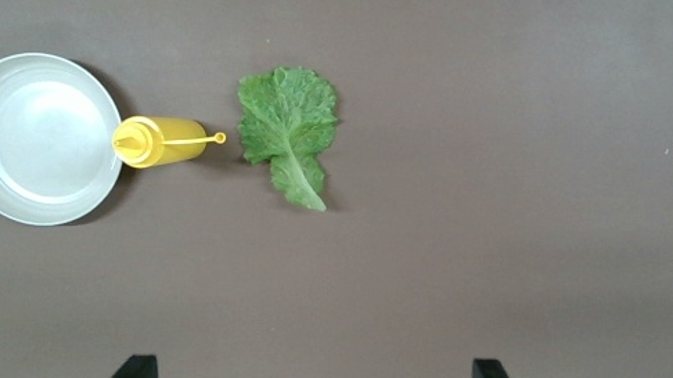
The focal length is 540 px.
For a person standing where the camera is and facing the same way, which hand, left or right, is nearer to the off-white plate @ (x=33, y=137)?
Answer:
Left
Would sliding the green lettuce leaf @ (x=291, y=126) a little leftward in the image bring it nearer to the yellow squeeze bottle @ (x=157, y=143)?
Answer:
Yes
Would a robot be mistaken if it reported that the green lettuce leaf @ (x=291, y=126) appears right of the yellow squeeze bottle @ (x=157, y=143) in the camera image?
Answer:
No
